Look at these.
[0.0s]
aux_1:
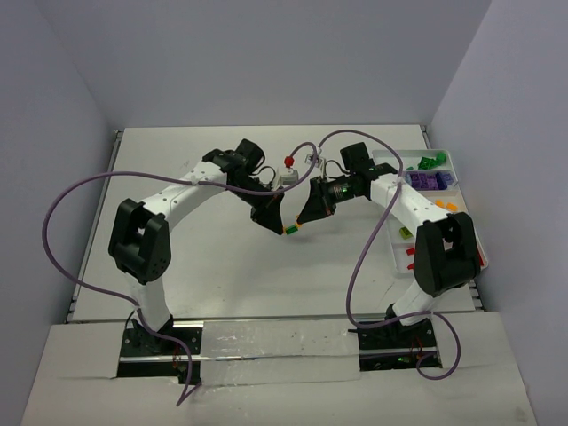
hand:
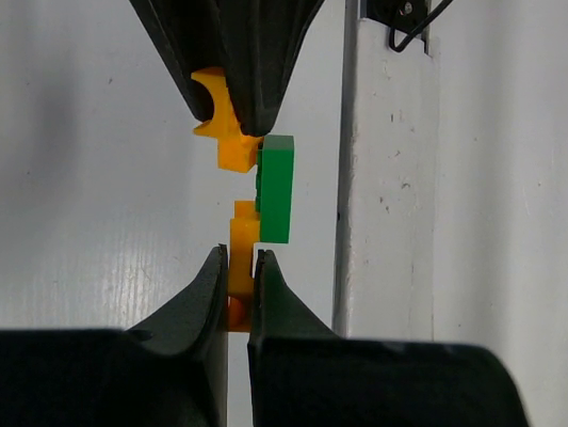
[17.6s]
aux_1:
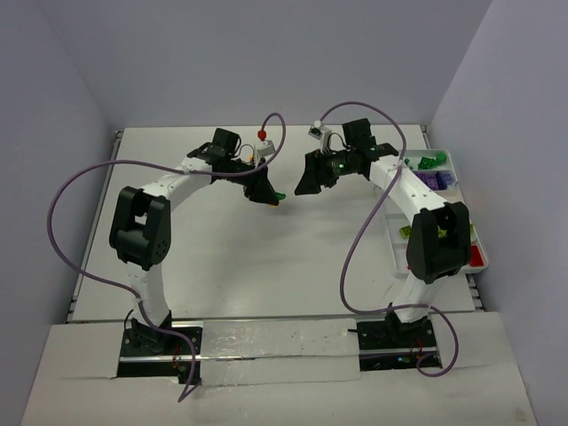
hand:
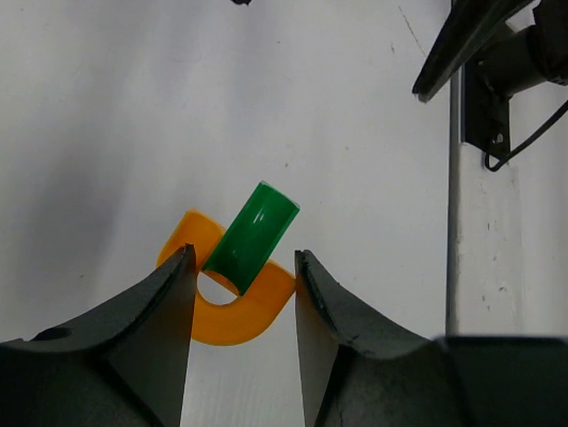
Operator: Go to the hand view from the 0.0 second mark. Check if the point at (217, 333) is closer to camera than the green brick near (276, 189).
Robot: yes
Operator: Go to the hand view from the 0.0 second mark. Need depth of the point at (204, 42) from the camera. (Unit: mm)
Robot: Measured from the camera, the point at (204, 42) is 100 mm away.
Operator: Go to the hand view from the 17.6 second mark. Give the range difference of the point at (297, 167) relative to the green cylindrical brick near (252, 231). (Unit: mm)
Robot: Relative to the camera, the point at (297, 167) is deeper than the green cylindrical brick near (252, 231) by 202 mm.
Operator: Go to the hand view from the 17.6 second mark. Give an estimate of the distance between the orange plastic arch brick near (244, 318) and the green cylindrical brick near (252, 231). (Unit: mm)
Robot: As the crow flies, the orange plastic arch brick near (244, 318) to the green cylindrical brick near (252, 231) is 36 mm.
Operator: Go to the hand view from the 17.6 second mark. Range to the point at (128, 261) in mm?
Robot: The estimated depth of the point at (128, 261) from the camera is 249 mm.
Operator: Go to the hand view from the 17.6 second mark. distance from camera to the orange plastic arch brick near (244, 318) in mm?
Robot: Along the camera's viewing axis, the orange plastic arch brick near (244, 318) is 147 mm out.
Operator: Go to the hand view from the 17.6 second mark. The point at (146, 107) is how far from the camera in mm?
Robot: Seen from the camera, the point at (146, 107) lies at a depth of 271 mm.
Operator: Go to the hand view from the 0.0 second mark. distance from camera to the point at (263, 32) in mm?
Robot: Judging by eye, the point at (263, 32) is 85 mm from the camera.
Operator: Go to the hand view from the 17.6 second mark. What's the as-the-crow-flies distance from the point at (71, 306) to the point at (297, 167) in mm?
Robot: In the real scene, the point at (71, 306) and the point at (297, 167) are separated by 189 mm, point to point.
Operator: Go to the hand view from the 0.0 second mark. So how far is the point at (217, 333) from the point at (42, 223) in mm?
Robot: The segment joining the point at (217, 333) and the point at (42, 223) has a length of 205 mm.
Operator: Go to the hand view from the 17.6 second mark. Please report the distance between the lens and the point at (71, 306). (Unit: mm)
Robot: The depth of the point at (71, 306) is 228 mm.
